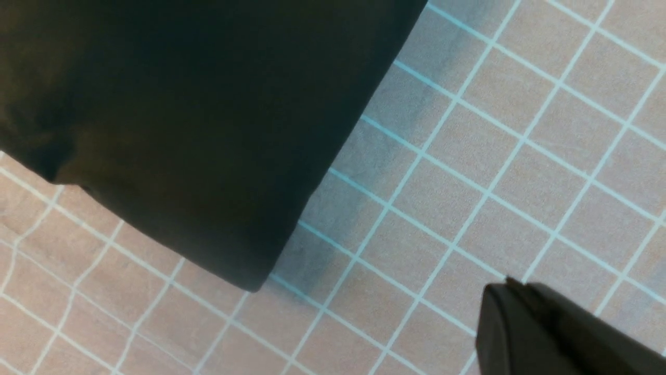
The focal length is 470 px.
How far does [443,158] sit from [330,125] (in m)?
0.075

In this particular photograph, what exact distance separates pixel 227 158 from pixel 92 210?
4.22 inches

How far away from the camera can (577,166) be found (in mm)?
285

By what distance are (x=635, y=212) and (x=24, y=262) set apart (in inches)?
15.33

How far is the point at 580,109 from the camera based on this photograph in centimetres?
28.3

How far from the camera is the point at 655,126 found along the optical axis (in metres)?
0.281

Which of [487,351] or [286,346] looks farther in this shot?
[286,346]

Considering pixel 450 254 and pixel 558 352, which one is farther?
pixel 450 254

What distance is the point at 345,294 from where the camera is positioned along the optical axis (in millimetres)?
299

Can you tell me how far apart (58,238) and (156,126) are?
0.109 m

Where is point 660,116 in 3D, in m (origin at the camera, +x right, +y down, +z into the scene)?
(0.195, -0.045, 0.280)

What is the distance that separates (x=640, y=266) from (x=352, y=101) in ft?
0.657

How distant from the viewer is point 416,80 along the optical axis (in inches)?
11.41

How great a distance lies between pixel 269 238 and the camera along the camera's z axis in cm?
27.5

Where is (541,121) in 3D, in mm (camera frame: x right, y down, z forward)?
(126, -43, 285)

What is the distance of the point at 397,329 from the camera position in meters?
0.298

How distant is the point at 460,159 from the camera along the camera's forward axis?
0.290 m

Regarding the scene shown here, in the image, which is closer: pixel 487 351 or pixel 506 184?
pixel 487 351

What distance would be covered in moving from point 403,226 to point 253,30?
0.147 meters

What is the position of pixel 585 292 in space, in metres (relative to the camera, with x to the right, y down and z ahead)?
(0.154, 0.061, 0.289)

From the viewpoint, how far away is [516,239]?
290mm
